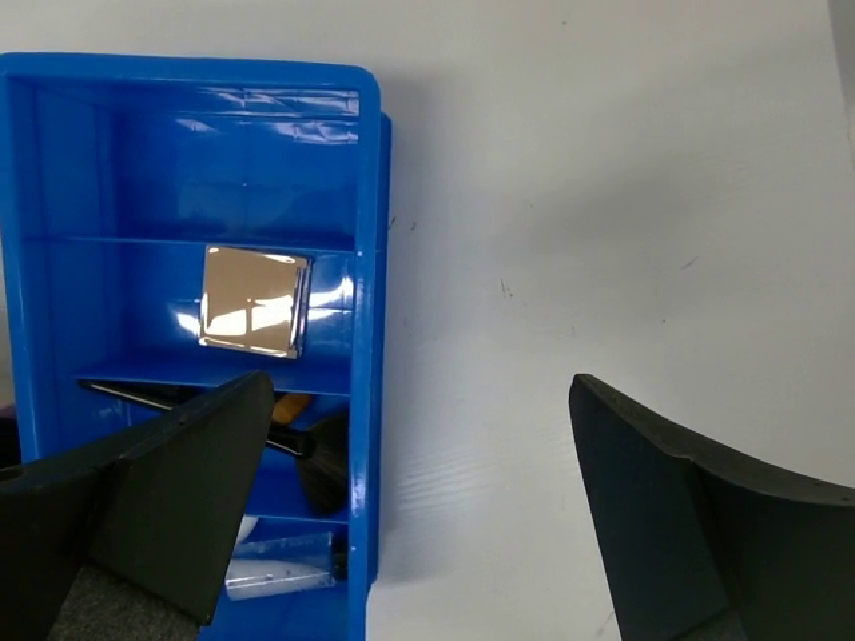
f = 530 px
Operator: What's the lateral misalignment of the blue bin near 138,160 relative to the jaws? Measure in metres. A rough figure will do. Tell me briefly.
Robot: 0.19 m to the left, approximately.
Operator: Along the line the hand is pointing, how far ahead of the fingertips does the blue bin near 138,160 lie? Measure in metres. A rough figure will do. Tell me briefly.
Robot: Looks like 0.22 m.
